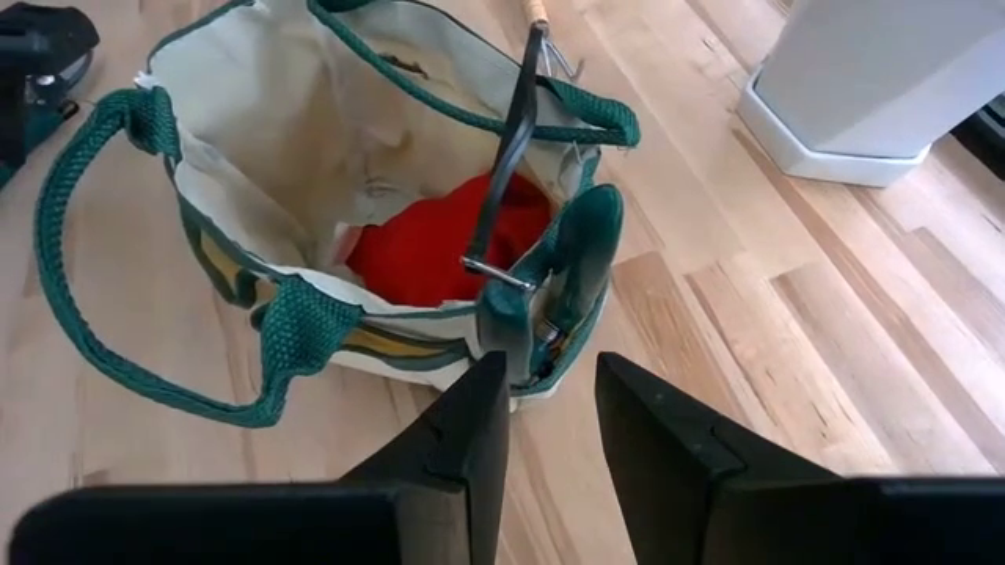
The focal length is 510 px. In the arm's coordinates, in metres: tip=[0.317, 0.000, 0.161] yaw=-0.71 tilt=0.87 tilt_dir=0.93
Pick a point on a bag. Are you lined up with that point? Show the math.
Bag: at (316, 107)
Where the gripper would land if it went straight down: (562, 483)
Error right in the image ≈ -0.119 m
Error up in the image ≈ 0.171 m
Image right, in the arm's axes = (cos(yaw), sin(yaw)) = (cos(-0.71), sin(-0.71)) = (0.758, -0.652)
Image up, in the arm's axes = (-sin(yaw), cos(yaw)) = (0.652, 0.758)
Move = error right · image right + error up · image up = -0.119 · (0.758, -0.652) + 0.171 · (0.652, 0.758) = (0.021, 0.207) m
Goal = tip + move = (0.317, 0.000) + (0.021, 0.207) = (0.338, 0.207) m
Distance to move = √(0.021² + 0.207²) = 0.208 m
Lined up (within 0.02 m)? 0.208 ≥ 0.02, so no
